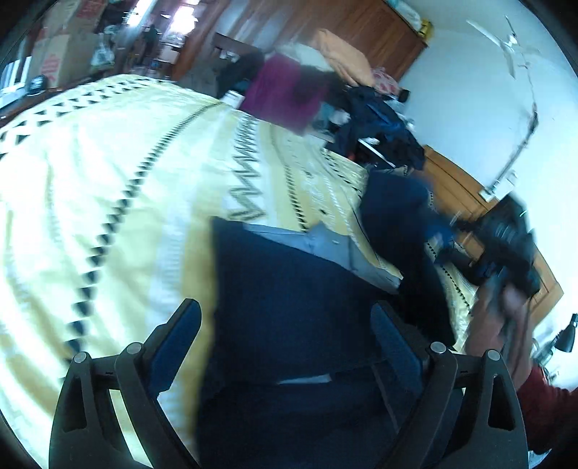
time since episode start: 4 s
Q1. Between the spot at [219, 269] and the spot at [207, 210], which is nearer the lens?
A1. the spot at [219, 269]

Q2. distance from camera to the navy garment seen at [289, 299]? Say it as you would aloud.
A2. eleven inches

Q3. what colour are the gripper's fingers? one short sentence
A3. The gripper's fingers are black.

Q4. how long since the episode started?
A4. It's been 4 s since the episode started.

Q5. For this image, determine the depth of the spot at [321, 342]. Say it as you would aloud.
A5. eleven inches

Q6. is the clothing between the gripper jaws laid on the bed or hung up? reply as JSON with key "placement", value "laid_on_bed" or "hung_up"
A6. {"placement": "laid_on_bed"}

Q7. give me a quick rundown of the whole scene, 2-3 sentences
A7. A wrist or handheld camera looks over a bed with a pale yellow patterned cover, with dark clothing spread out in front of the gripper. More clothes and fabric are piled at the far end by a wooden headboard. A person's blurry hand is on the right, seemingly handling a dark item.

